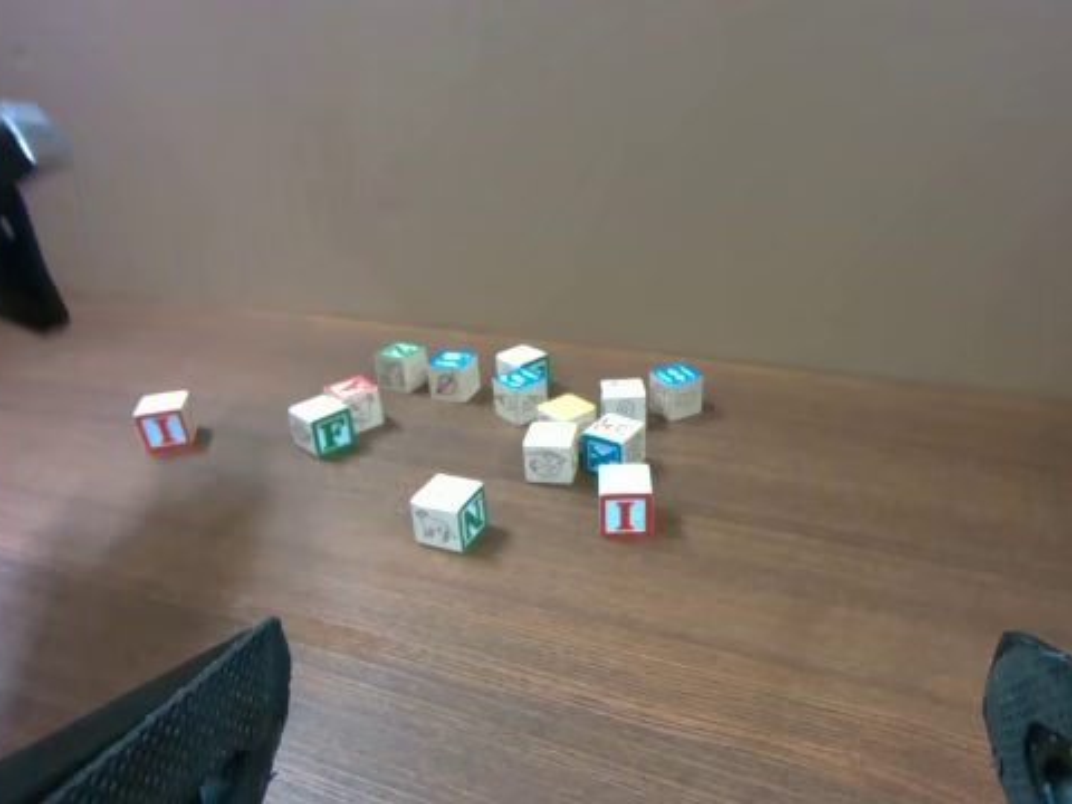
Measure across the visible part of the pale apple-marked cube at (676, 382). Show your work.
Real span ~ 4.2 cm
Opposite edges: (676, 362), (676, 418)
Apparent span = 418 - 362 = 56 px
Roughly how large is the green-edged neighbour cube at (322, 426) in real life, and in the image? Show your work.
Real span ~ 4.0 cm
Opposite edges: (316, 399), (329, 455)
Apparent span = sqrt((329 - 316)**2 + (455 - 399)**2) = 57 px
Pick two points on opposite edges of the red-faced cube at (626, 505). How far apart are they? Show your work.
Real span ~ 4.2 cm
Opposite edges: (626, 465), (626, 539)
Apparent span = 539 - 465 = 74 px
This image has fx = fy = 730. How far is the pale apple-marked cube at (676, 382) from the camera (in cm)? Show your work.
Depth = focal length * real span / apparent span = 730 * 4.2 / 56 = 54.8 cm
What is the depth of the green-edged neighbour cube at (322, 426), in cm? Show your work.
Depth = focal length * real span / apparent span = 730 * 4.0 / 57 = 51.2 cm
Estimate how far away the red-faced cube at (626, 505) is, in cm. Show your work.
Depth = focal length * real span / apparent span = 730 * 4.2 / 74 = 41.4 cm
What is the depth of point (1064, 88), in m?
0.48
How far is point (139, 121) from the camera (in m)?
0.71
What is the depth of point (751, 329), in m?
0.62
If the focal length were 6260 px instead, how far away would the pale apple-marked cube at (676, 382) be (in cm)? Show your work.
Depth = focal length * real span / apparent span = 6260 * 4.2 / 56 = 469.5 cm
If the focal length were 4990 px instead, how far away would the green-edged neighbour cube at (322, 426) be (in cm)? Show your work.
Depth = focal length * real span / apparent span = 4990 * 4.0 / 57 = 350.2 cm
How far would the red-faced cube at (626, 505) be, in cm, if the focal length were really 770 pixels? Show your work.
Depth = focal length * real span / apparent span = 770 * 4.2 / 74 = 43.7 cm
